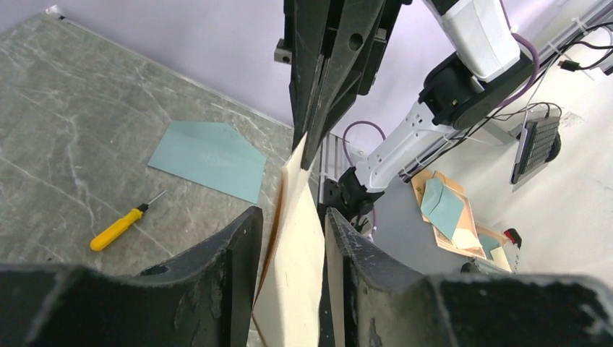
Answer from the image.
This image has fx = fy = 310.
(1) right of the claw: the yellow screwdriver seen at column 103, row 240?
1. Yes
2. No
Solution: 2. No
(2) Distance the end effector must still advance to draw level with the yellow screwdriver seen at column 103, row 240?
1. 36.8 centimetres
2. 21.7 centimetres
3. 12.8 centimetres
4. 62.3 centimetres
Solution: 3. 12.8 centimetres
